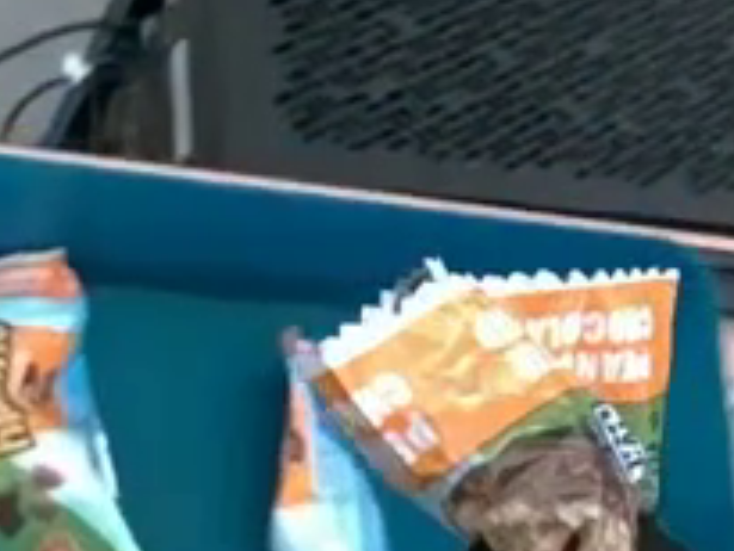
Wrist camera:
the spot at pixel 209,5 camera range (centimeters) = 68.1
the spot at pixel 152,305 depth from viewpoint (centimeters) = 32.3
deeper object, the spot at pixel 145,62 vs the spot at pixel 112,288 = spot at pixel 145,62
the spot at pixel 230,152 camera range (centimeters) = 64.9
the spot at pixel 349,309 z-depth (centimeters) = 34.8
the spot at pixel 320,531 range from camera (centimeters) = 29.7
the spot at pixel 209,5 / the spot at pixel 112,288 distance (centimeters) = 39.5
